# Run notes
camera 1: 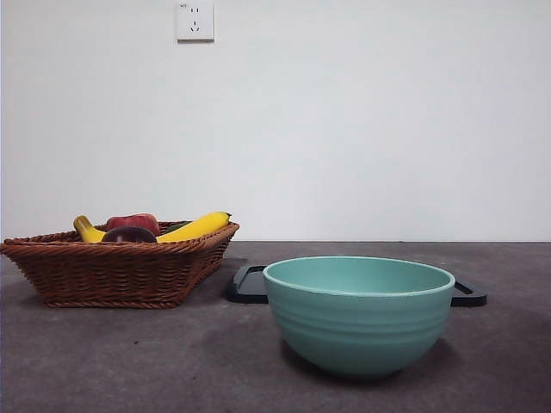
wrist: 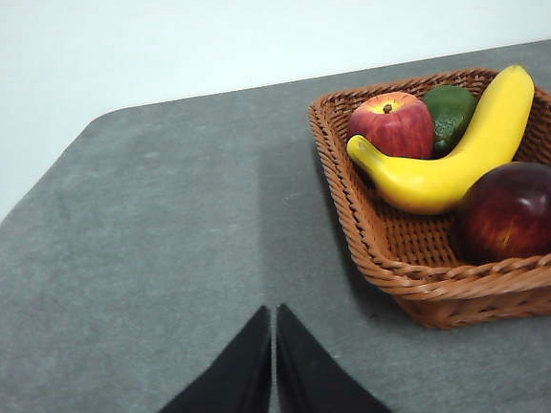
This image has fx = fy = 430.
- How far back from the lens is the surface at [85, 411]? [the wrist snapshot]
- 24.0 centimetres
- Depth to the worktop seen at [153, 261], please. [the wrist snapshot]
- 34.8 centimetres
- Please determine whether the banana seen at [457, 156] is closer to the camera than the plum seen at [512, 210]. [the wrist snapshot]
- Nope
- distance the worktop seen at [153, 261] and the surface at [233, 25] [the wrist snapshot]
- 43.8 centimetres
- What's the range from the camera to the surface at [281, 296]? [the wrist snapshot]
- 29.4 centimetres
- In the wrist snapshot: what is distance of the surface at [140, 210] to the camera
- 42.1 centimetres
